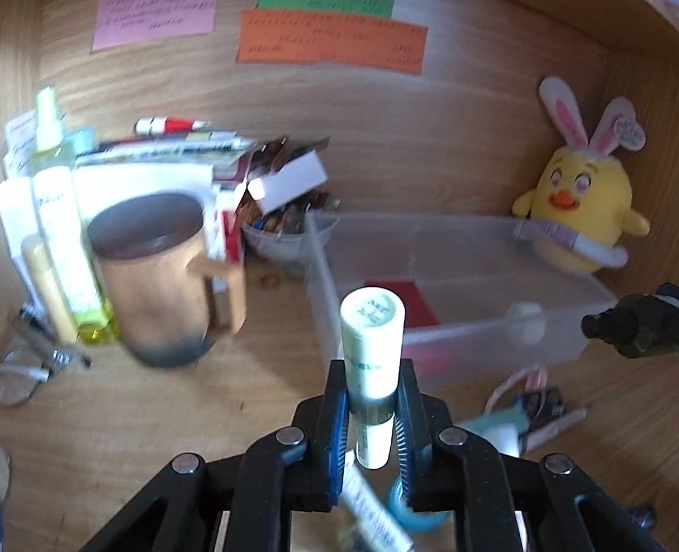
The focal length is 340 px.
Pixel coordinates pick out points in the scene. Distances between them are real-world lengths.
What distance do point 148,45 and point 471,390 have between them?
0.465 m

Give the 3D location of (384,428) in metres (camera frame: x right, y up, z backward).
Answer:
(0.015, -0.054, -0.111)

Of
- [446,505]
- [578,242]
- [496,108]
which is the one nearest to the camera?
[446,505]

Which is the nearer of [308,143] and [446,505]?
[446,505]

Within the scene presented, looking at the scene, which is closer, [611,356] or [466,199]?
[611,356]

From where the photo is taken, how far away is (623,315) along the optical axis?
5.67 inches

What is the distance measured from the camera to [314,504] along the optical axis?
62 millimetres

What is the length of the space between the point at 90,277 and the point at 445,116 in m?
0.418

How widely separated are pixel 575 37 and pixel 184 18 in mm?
513

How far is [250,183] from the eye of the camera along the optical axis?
315mm

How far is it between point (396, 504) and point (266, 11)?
43.8cm

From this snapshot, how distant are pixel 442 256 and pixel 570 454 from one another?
24.1cm

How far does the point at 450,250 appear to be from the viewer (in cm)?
35.9

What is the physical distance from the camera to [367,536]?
0.445 ft

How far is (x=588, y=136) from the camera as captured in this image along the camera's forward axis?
0.375 meters

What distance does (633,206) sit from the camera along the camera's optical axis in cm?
35.4

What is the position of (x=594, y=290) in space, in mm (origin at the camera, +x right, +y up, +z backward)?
(240, -13, -259)

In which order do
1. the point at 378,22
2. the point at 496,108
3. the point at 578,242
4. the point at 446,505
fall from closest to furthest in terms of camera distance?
1. the point at 446,505
2. the point at 378,22
3. the point at 578,242
4. the point at 496,108

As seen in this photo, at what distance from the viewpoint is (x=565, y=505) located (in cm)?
4.3

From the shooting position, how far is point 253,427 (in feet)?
0.698

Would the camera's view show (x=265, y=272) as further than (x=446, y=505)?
Yes

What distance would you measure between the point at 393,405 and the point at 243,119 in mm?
348

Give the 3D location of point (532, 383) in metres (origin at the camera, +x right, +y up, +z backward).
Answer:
(0.157, -0.088, -0.239)
